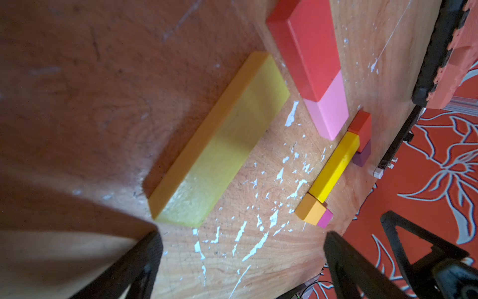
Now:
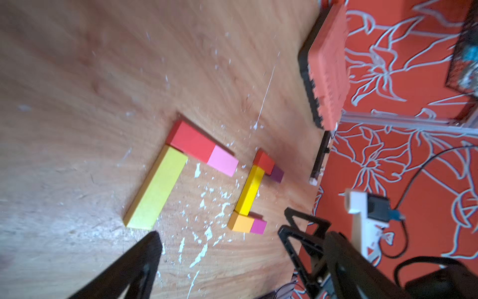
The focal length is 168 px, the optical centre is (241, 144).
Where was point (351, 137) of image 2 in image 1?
[433, 128]
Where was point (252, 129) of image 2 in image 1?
[369, 69]
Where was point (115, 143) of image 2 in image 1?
out of view
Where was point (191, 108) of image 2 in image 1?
out of view
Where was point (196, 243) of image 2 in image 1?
[257, 230]
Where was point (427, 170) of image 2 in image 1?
out of view
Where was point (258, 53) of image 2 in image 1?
out of view
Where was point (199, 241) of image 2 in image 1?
[261, 228]
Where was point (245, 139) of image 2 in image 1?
[356, 83]
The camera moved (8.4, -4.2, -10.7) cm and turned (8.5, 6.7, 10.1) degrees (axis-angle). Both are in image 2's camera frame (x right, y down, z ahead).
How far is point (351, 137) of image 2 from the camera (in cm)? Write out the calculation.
In image 1: (433, 128)
Lens distortion: small
With the camera's turn undone = (433, 128) rotated by (-8.5, -6.7, -10.1) degrees = (388, 126)
Disparity in x = 388 - 351 = 37 px
Pixels from centre = 388 - 241 = 147 px
Depth = (focal length * move right - pixels from centre * move ahead) / disparity = (168 * 8.4 - 147 * (-10.7)) / 37 = (1411.2 - (-1572.9)) / 37 = 2984.1 / 37 = 80.7 cm
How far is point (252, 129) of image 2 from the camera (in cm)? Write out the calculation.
In image 1: (369, 69)
Lens distortion: small
With the camera's turn undone = (369, 69) rotated by (-8.5, -6.7, -10.1) degrees = (324, 85)
Disparity in x = 324 - 252 = 72 px
Pixels from centre = 324 - 241 = 83 px
Depth = (focal length * move right - pixels from centre * move ahead) / disparity = (168 * 8.4 - 83 * (-10.7)) / 72 = (1411.2 - (-888.1)) / 72 = 2299.3 / 72 = 31.9 cm
